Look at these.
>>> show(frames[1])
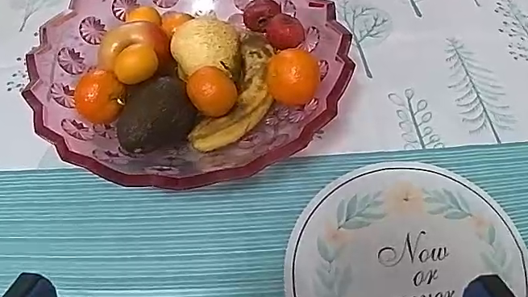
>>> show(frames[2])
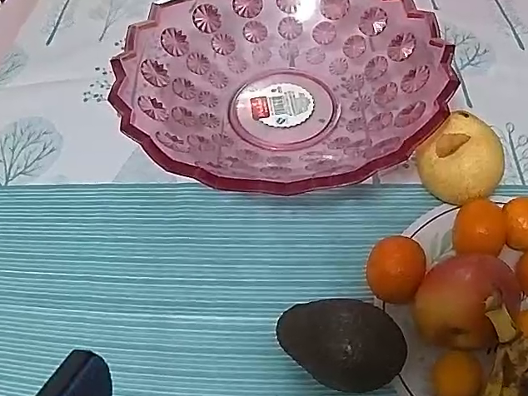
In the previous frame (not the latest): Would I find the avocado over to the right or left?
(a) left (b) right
a
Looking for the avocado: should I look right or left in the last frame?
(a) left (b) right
b
